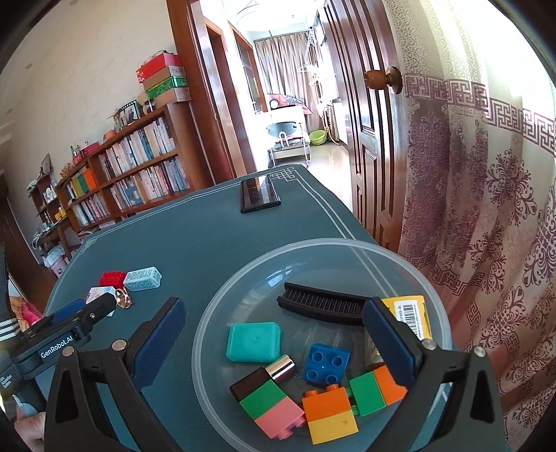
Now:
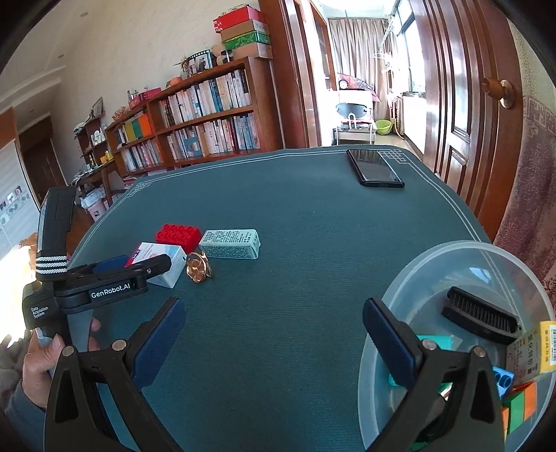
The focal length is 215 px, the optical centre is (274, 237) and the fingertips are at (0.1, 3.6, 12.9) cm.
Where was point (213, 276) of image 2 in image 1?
[134, 303]
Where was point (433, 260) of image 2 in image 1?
[260, 267]
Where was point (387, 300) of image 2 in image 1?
[213, 304]
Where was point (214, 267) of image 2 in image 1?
[134, 297]
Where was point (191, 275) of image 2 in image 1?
[120, 304]
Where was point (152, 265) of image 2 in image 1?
[94, 309]
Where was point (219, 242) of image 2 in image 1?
[134, 279]
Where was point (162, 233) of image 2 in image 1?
[102, 279]
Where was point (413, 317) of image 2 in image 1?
[250, 313]
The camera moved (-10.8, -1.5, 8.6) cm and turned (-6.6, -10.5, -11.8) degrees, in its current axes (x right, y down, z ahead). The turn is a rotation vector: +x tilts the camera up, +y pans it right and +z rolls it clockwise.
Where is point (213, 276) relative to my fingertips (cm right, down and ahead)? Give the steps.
Match in image 1: (134, 303)
Lens distortion: too large to triangulate
Depth by eye ~ 22.2 cm
Right of the camera ~ -6.5 cm
Down from the camera ~ 4.2 cm
From the fingertips = (right, down, depth) - fingertips = (-6.5, 4.2, 22.2) - (0.1, 3.6, 12.9) = (-6.6, 0.6, 9.3) cm
Between the fingers? no
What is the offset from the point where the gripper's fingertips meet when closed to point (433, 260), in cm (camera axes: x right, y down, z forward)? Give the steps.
Match in image 1: (260, 267)
Lens distortion: too large to triangulate
Depth by eye ~ 14.2 cm
Right of the camera ~ 13.4 cm
Down from the camera ~ 1.9 cm
From the fingertips = (right, down, depth) - fingertips = (13.4, 1.9, 14.2) - (0.1, 3.6, 12.9) = (13.3, -1.7, 1.3) cm
Between the fingers? no
